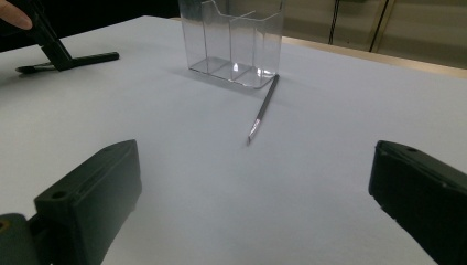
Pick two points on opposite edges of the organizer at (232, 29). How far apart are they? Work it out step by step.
Physical size ≈ 13.1 cm
Opposite edges: (185, 44), (280, 44)
Size in pixels = 280 - 185 = 95 px
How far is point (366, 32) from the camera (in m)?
1.27
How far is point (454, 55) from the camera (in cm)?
111.4
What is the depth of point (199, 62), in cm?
34.0
